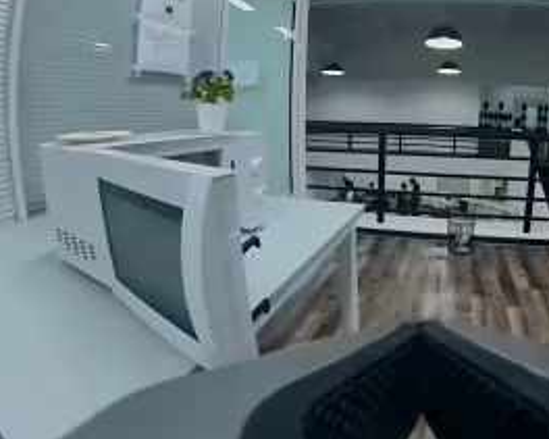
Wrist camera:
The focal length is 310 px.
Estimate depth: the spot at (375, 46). The distance between the lens and the spot at (375, 46) is 380.9 centimetres.
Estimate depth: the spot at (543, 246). The distance between the lens and the spot at (543, 246) is 194.1 centimetres.
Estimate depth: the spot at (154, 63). The distance between the lens and the spot at (154, 63) is 142.9 centimetres.
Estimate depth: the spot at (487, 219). The distance between the lens and the spot at (487, 219) is 247.1 centimetres.
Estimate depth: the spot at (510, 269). The distance between the lens and the spot at (510, 269) is 176.2 centimetres.
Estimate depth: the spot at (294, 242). The distance between the lens and the spot at (294, 242) is 78.6 centimetres.
